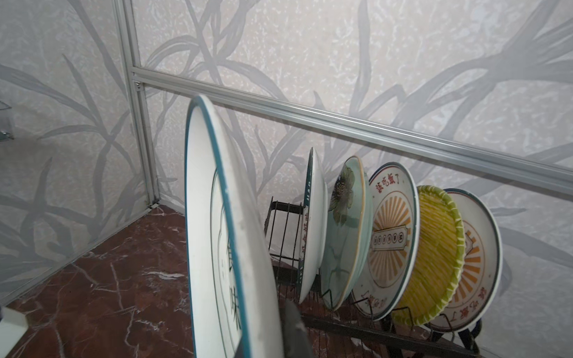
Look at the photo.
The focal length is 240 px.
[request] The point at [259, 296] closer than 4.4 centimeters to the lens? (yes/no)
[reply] no
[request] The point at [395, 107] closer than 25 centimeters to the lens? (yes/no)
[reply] no
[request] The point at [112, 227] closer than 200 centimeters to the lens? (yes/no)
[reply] yes
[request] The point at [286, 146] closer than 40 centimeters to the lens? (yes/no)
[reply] no
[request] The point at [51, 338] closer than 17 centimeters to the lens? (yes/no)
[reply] no
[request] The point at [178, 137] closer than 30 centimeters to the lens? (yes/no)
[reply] no
